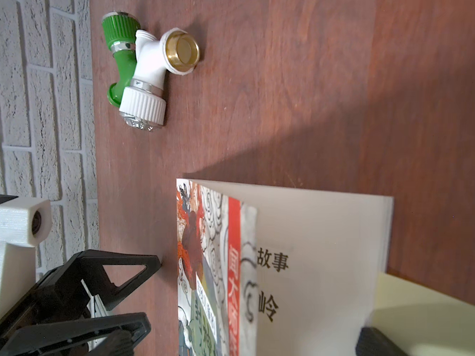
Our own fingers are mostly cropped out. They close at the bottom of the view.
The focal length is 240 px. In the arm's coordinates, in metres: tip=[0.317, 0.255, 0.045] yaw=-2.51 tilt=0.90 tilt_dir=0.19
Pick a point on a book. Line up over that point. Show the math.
Book: at (218, 282)
Going straight down, the gripper lands at: (248, 344)
Offset right in the image ≈ -0.023 m
Offset up in the image ≈ 0.017 m
Image right, in the arm's axes = (cos(yaw), sin(yaw)) = (cos(-2.51), sin(-2.51)) = (-0.807, -0.590)
Image up, in the arm's axes = (-sin(yaw), cos(yaw)) = (0.590, -0.807)
Move = offset right × image right + offset up × image up = -0.023 × (-0.807, -0.590) + 0.017 × (0.590, -0.807) = (0.029, 0.000) m
Goal = tip + move = (0.317, 0.255) + (0.029, 0.000) = (0.346, 0.255) m
Distance to move = √(0.029² + 0.000²) = 0.029 m
Lined up before the move (within 0.02 m)? 0.029 ≥ 0.02, so no
